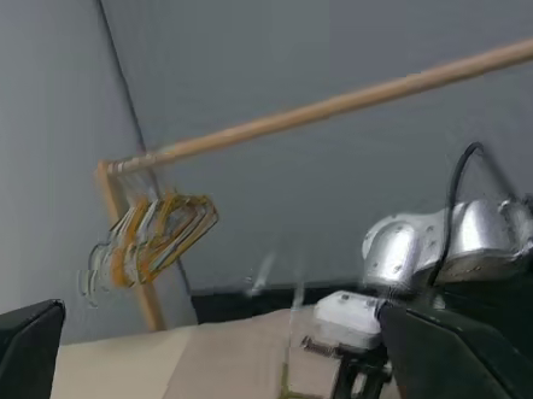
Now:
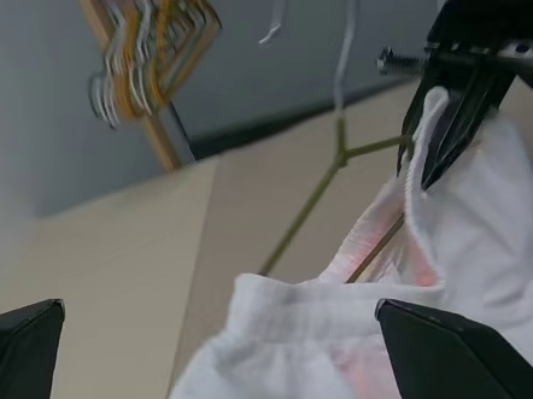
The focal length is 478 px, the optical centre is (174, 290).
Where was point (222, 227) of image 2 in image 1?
[178, 397]
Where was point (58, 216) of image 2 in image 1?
hidden
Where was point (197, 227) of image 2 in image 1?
[158, 391]
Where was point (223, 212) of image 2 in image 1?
[183, 383]
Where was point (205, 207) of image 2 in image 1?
[170, 374]
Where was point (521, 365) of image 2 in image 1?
on the gripper
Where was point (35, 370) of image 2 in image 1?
on the gripper
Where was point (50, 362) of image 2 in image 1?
on the gripper
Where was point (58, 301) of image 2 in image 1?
on the gripper
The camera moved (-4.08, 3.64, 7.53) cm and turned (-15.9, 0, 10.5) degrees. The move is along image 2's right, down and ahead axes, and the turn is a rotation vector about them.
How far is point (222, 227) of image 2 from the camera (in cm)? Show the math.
In image 1: (178, 397)
Lens distortion: small
Corrected for the turn = (178, 397) rotated by (15.9, 0, -10.5) degrees = (185, 261)
Disparity in x = 185 − 222 = -37 px
Pixels from centre = 185 − 174 = 11 px
Depth = (focal length × move right − pixels from centre × move ahead) ÷ disparity = (478 × (-4.08) − 11 × 7.53) ÷ (-37) = (-1950.24 − 82.83) ÷ (-37) = -2033.07 ÷ (-37) = 54.9 cm
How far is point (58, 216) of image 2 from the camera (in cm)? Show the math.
In image 1: hidden, so can't triangulate
Estimated depth ≈ 84.4 cm
